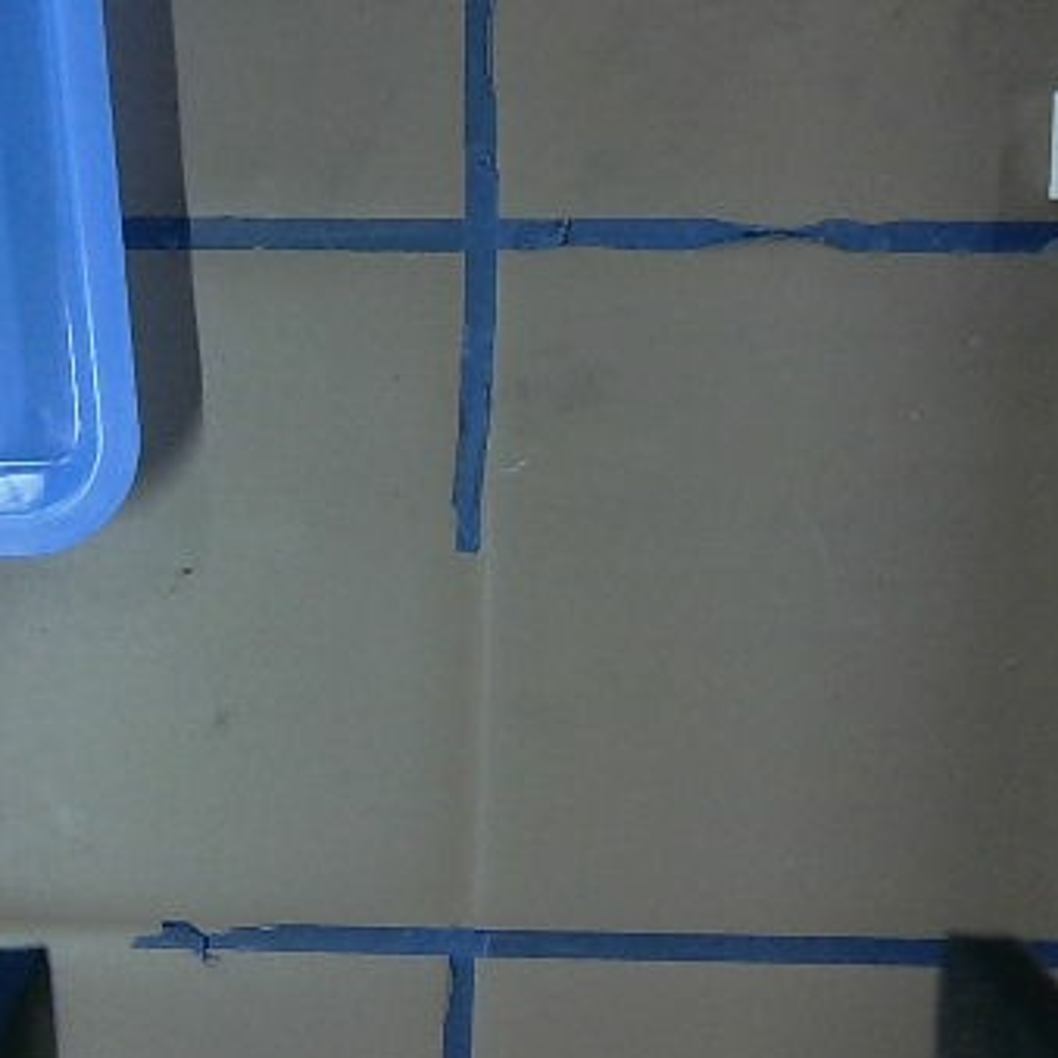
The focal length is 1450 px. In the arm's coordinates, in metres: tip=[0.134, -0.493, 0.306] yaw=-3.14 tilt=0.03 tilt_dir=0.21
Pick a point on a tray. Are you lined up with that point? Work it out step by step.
Tray: pixel (101, 329)
Where the gripper would land: (451, 515)
Offset right in the image: about -0.104 m
Offset up in the image: about 0.062 m
Image right, in the arm's axes = (cos(yaw), sin(yaw)) = (cos(-3.14), sin(-3.14)) = (-1.000, -0.002)
Image up, in the arm's axes = (-sin(yaw), cos(yaw)) = (0.002, -1.000)
Move = offset right * image right + offset up * image up = -0.104 * (-1.000, -0.002) + 0.062 * (0.002, -1.000) = (0.104, -0.062) m
New position = tip + move = (0.134, -0.493) + (0.104, -0.062) = (0.238, -0.555) m
Length of the move = sqrt(0.104^2 + (-0.062)^2) = 0.121 m
Lined up (within 0.02 m)? 0.121 >= 0.02, so no
